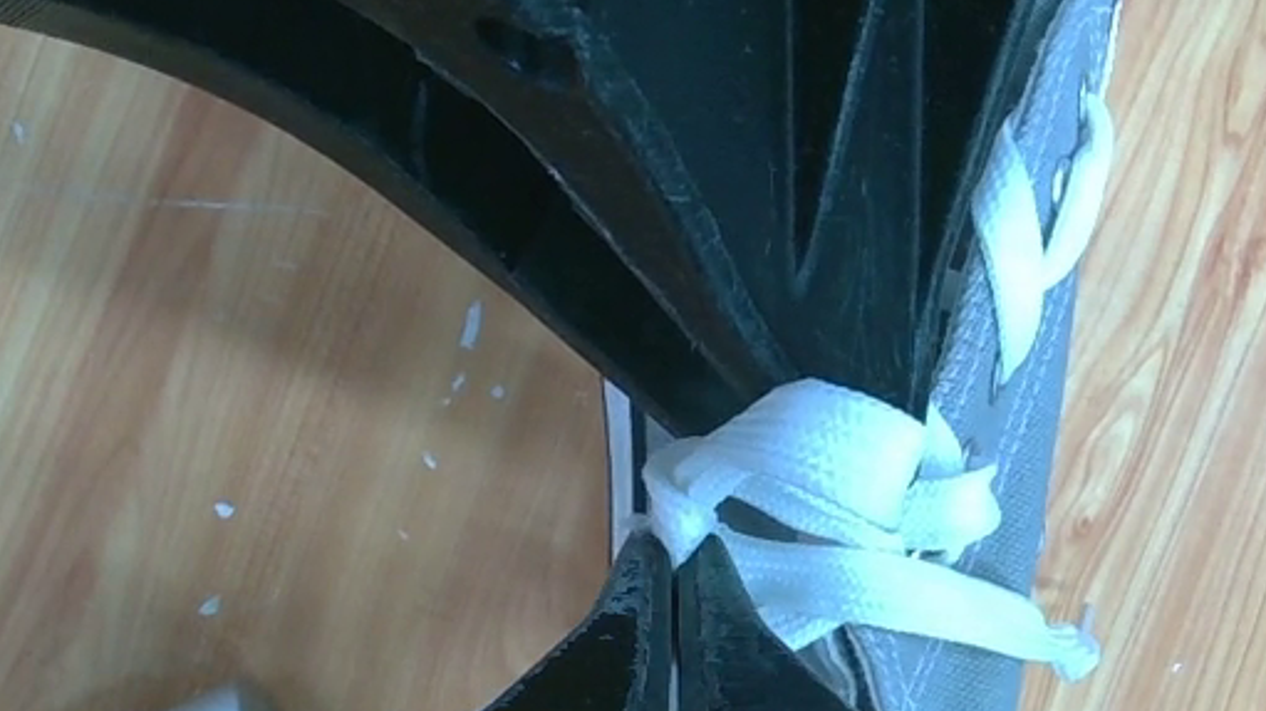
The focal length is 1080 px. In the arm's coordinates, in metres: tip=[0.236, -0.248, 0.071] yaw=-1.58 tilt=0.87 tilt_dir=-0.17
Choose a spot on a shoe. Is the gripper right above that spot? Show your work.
Shoe: pixel (883, 566)
Spot straight below the gripper: (619, 503)
Offset right in the image ~ 0.025 m
Offset up in the image ~ -0.001 m
Image right, in the arm's axes = (cos(yaw), sin(yaw)) = (cos(-1.58), sin(-1.58)) = (-0.009, -1.000)
Image up, in the arm's axes = (-sin(yaw), cos(yaw)) = (1.000, -0.009)
Move = offset right * image right + offset up * image up = 0.025 * (-0.009, -1.000) + (-0.001) * (1.000, -0.009) = (-0.001, -0.025) m
Target = tip + move = (0.236, -0.248) + (-0.001, -0.025) = (0.235, -0.273) m
Length of the move = sqrt((-0.001)**2 + (-0.025)**2) = 0.025 m
Lined up (within 0.02 m)? 0.025 >= 0.02, so no
